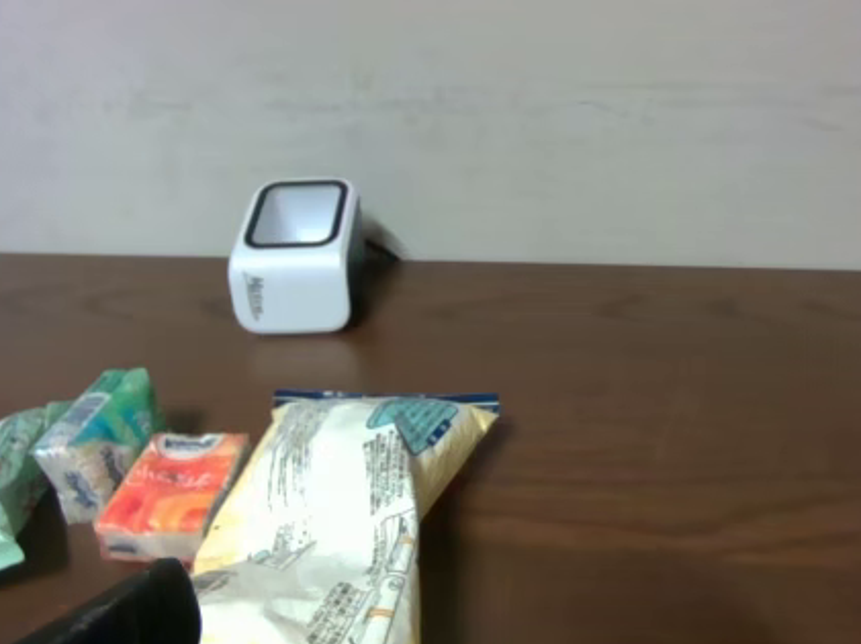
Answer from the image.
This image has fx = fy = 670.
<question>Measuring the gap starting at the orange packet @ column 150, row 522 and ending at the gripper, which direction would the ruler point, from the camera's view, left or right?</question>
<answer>right</answer>
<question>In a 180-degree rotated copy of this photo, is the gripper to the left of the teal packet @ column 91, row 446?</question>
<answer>yes</answer>
